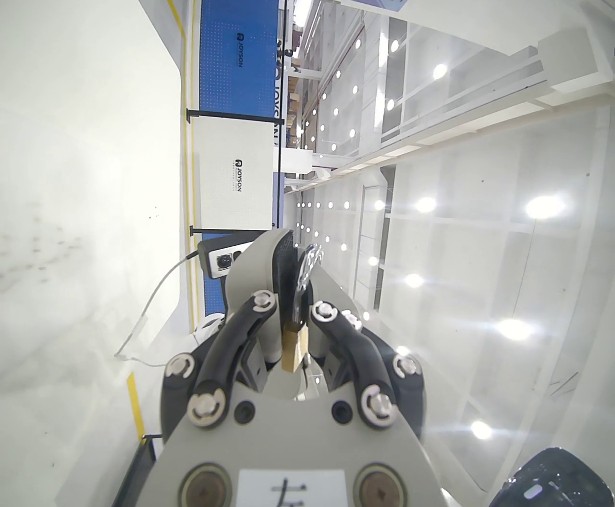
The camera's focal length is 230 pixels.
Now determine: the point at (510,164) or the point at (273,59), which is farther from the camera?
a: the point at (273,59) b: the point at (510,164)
b
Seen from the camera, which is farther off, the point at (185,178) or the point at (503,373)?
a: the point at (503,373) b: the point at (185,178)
a
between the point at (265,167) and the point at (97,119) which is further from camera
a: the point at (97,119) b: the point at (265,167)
b
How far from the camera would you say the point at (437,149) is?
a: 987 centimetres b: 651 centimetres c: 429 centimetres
c
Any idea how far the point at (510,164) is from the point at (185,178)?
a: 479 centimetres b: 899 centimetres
a
